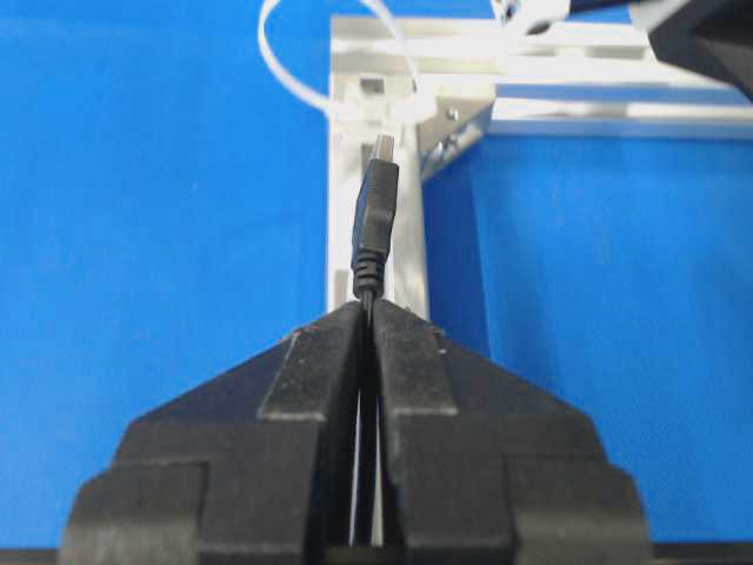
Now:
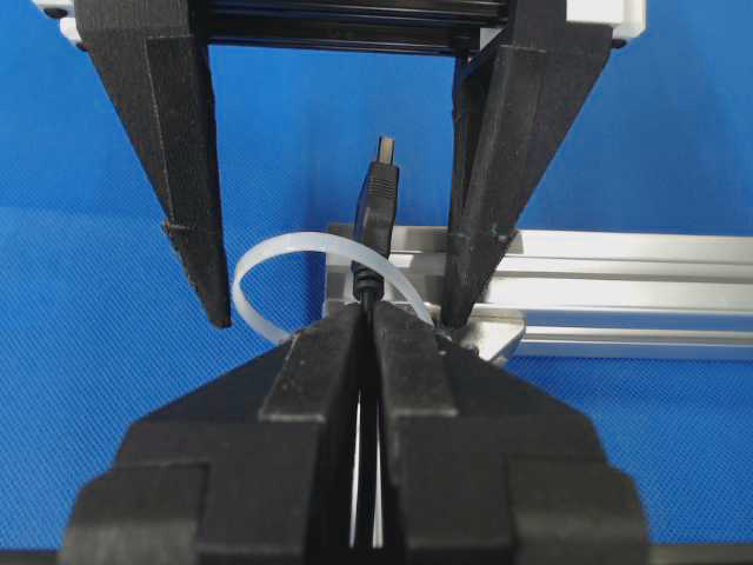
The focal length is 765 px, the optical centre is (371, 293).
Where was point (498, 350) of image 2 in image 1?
[474, 116]
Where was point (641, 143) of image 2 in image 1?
out of view
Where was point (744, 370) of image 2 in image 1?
[682, 147]
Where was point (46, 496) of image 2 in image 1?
[110, 236]
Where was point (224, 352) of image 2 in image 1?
[248, 134]
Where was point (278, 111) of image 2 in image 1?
out of view
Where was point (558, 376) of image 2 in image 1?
[526, 151]
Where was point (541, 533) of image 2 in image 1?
on the gripper
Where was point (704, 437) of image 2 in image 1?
[645, 195]
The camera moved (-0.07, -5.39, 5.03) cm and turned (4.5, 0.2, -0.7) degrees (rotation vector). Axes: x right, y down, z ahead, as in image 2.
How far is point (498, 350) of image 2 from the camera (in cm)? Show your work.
Same point in image 1: (474, 116)
Lens distortion: small
Corrected for the turn = (474, 116) rotated by (-4.5, -0.2, 0.7) degrees = (472, 180)
Shift in y = 180 − 350 = -170 px
Pixels from centre = 180 − 293 = -113 px
Depth = (focal length × move down − pixels from centre × move ahead) / shift = (765 × (-5.39) − (-113) × 5.03) / (-170) = (-4123.35 − (-568.39)) / (-170) = -3554.96 / (-170) = 20.9 cm
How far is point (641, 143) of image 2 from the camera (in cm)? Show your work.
Same point in image 1: out of view, so can't triangulate
Depth by eye ≈ 29.0 cm
